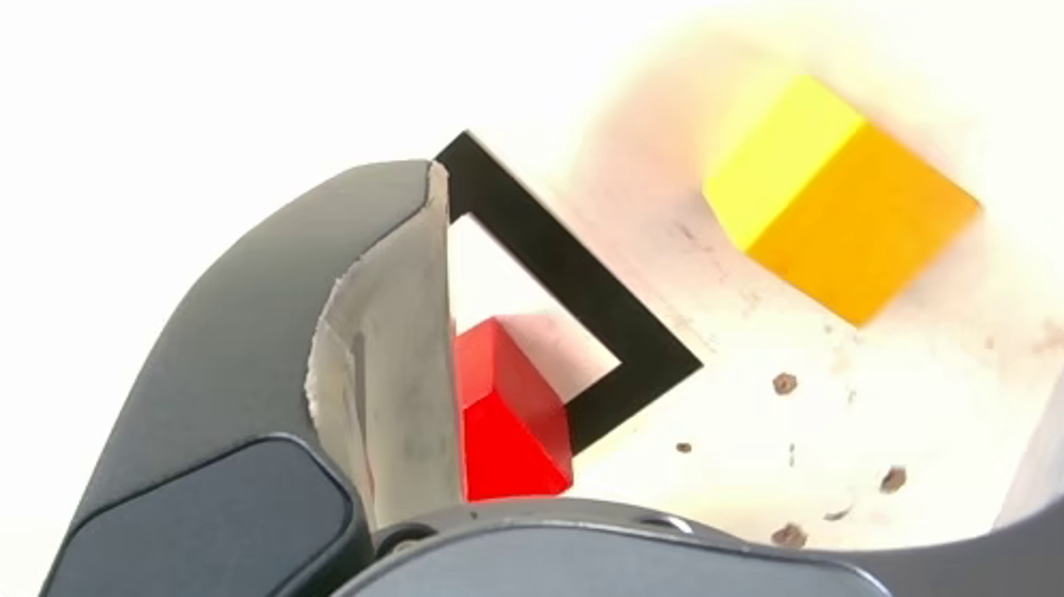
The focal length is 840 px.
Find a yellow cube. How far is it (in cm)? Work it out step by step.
Position in the image: (818, 193)
Endpoints: (745, 139), (920, 271)
Size in pixels = √((920 - 745)² + (271 - 139)²) = 219 px
Real size ≈ 5.4 cm
Depth = focal length × real size / size in pixels = 840 × 5.4 / 219 = 20.7 cm
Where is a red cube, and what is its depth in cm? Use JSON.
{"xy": [519, 454], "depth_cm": 23.0}
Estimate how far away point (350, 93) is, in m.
0.230
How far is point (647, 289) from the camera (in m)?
0.250
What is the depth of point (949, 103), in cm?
22.0
